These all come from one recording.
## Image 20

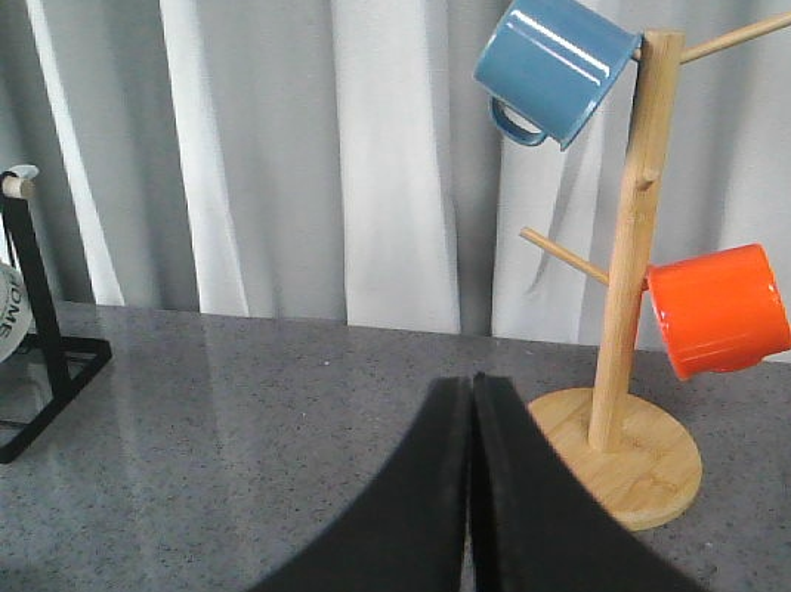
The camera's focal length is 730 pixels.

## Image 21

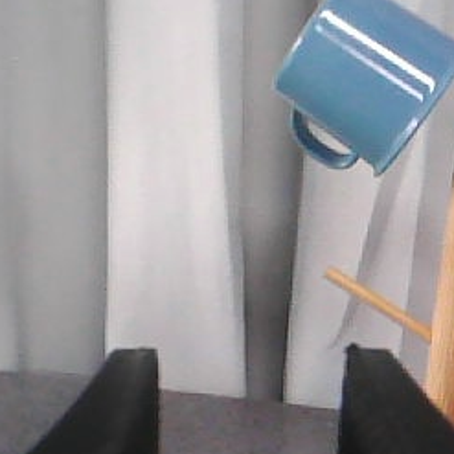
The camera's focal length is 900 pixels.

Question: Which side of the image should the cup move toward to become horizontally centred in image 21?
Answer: Left

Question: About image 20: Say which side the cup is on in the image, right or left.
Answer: Right

